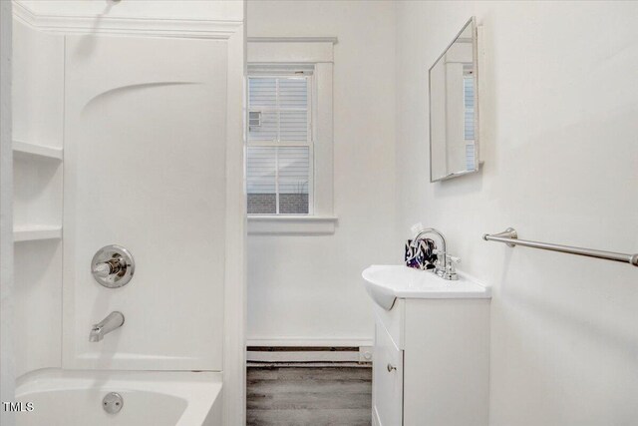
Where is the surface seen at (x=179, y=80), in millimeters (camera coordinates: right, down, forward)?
(-548, -523, 1314)

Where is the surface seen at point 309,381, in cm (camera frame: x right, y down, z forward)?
(-6, 112, 221)

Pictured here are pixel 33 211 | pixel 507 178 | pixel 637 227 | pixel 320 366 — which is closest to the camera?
pixel 637 227

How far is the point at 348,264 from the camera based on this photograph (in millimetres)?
2562

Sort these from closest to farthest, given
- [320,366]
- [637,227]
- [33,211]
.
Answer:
[637,227], [33,211], [320,366]

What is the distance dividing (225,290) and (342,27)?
7.17 feet

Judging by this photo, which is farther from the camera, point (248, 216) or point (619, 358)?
point (248, 216)

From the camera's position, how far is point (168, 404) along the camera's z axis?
4.05 feet

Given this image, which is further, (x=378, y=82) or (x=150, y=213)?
(x=378, y=82)

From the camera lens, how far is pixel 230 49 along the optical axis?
131 cm

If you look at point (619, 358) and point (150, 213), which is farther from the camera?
point (150, 213)

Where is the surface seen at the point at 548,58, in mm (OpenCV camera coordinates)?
(616, -414, 894)

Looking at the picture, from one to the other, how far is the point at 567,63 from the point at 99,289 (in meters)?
1.71

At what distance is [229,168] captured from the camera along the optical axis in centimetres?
132

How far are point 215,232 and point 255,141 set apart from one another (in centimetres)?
143

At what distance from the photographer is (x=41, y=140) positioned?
1285 mm

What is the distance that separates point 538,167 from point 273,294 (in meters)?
2.02

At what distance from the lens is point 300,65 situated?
2555mm

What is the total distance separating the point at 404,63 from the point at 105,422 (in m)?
2.54

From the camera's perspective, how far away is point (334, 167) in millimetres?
2559

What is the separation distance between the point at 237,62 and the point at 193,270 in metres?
0.84

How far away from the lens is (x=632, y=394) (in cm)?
66

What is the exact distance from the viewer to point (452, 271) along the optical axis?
1424mm
